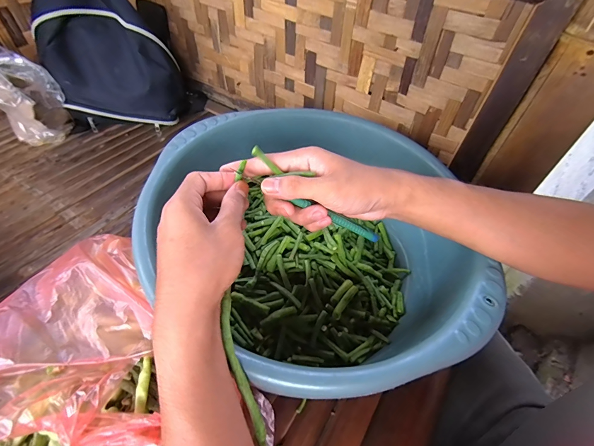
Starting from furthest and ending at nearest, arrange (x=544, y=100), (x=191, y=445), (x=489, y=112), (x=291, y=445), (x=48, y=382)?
(x=489, y=112)
(x=544, y=100)
(x=291, y=445)
(x=48, y=382)
(x=191, y=445)

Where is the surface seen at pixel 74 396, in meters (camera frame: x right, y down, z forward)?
(-0.170, 0.132, 0.240)

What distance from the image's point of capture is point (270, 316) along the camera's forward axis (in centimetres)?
33.2

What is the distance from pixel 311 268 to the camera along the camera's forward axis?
36.0cm

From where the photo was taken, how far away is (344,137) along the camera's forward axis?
44.2cm

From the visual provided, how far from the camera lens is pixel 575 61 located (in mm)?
344

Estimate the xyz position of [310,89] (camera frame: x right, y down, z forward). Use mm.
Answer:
(23, -240, 562)

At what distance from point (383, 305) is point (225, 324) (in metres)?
0.221

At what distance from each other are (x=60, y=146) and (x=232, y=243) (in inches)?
23.00

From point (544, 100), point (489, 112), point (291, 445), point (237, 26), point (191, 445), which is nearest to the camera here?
point (191, 445)

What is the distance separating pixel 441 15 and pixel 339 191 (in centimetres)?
30.6

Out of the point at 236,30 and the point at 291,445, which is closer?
the point at 291,445

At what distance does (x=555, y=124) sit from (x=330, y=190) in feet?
1.085

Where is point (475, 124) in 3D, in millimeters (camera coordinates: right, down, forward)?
(256, -141, 448)

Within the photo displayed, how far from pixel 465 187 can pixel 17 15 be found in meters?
0.829

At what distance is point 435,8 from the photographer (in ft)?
1.291

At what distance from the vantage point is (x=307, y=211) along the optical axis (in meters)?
0.288

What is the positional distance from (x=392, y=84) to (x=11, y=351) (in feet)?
1.762

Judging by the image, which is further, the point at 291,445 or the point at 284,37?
the point at 284,37

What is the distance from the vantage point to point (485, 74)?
16.08 inches

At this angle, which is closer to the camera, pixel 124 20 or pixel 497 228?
pixel 497 228

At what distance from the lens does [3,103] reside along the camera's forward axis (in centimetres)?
50.5

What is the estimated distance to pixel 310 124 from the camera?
0.439 metres
